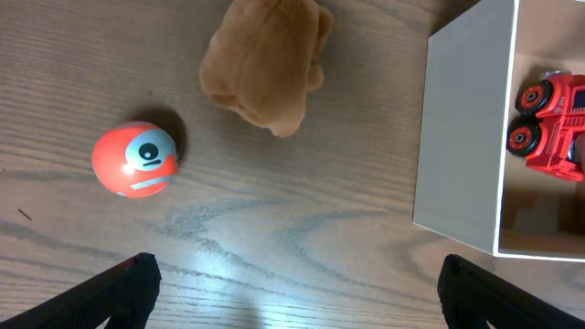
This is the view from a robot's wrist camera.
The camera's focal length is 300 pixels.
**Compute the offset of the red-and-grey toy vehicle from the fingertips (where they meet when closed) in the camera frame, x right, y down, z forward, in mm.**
(229, -66, 174)

